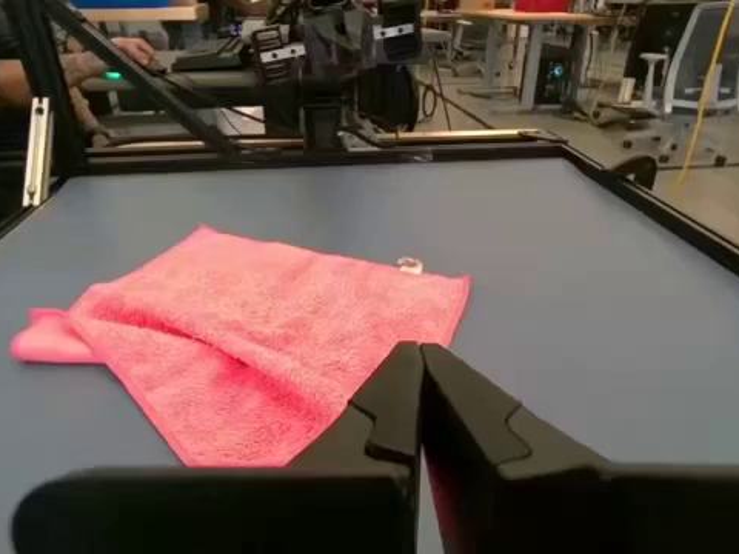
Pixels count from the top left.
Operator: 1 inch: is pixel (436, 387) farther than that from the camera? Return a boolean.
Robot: true
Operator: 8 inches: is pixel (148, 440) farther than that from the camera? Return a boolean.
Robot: true
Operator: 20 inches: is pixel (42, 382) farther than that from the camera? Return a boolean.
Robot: false
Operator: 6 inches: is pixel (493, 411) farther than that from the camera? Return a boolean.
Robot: false
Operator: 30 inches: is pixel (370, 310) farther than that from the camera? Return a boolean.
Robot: false
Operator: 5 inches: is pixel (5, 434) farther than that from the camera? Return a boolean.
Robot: true
